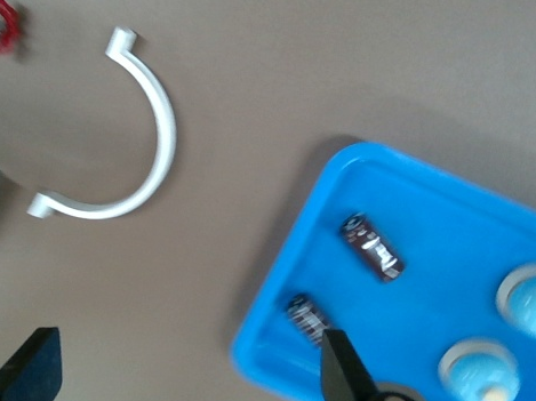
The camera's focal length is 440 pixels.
Input: How far should the jaws open to grab the brown electrolytic capacitor at (358,231)? Measure in inches. Return JSON.
Output: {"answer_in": 1.0}
Input: Tell me how far into the scene the brown electrolytic capacitor at (358,231) sits, measured from the camera. Measure in inches. Return JSON.
Output: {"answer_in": 15.3}
Input: how big is the brown electrolytic capacitor at (358,231) lengthwise
Measure in inches. Return JSON.
Output: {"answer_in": 2.6}
